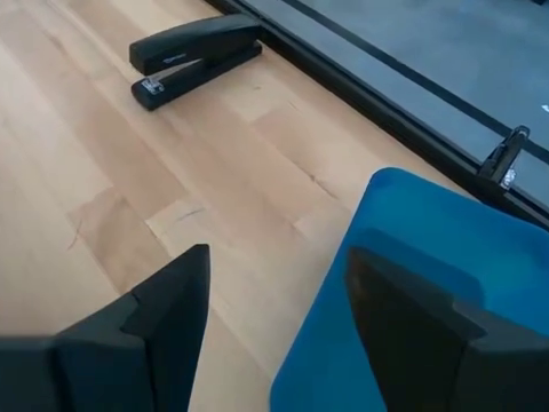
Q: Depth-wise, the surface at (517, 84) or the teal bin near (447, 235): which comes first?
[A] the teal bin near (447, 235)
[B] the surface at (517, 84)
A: A
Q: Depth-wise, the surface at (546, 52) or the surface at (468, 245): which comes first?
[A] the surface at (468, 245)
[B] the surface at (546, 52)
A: A
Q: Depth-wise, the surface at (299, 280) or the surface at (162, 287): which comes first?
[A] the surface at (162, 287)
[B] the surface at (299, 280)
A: A
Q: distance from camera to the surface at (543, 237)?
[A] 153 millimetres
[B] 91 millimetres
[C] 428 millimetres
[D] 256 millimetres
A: D
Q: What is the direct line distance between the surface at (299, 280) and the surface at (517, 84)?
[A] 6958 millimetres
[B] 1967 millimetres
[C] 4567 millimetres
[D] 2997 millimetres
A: B
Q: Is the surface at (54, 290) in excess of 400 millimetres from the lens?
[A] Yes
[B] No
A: B
